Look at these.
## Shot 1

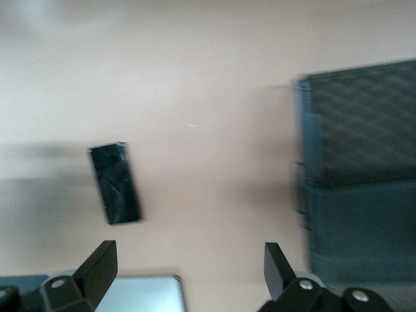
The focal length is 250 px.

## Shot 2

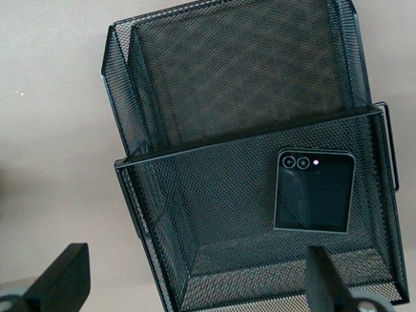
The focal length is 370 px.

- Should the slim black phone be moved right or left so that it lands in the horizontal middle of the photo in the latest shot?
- left
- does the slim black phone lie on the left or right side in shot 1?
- left
